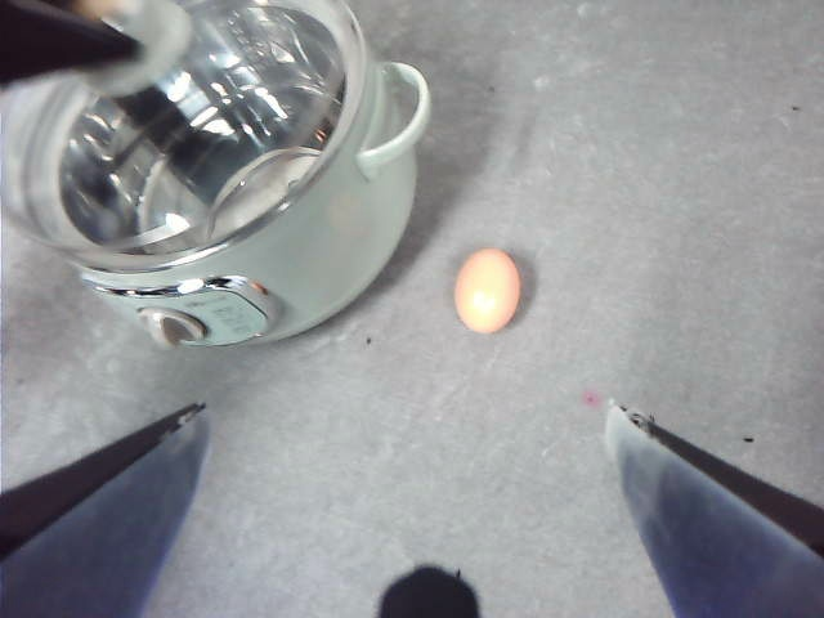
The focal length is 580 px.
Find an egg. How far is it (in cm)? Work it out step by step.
Position in the image: (487, 283)
Edges: (487, 249), (487, 332)
Size in the image = 332 - 249 = 83 px
Actual size ~ 5.6 cm
Distance from the camera = focal length * actual size / size in the image = 580 * 5.6 / 83 = 39.1 cm
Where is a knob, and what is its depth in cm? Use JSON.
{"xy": [170, 327], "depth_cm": 35.1}
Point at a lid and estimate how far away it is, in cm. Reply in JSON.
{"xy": [138, 164], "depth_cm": 43.7}
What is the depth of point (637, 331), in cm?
37.5
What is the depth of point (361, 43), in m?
0.35
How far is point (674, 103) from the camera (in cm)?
43.4
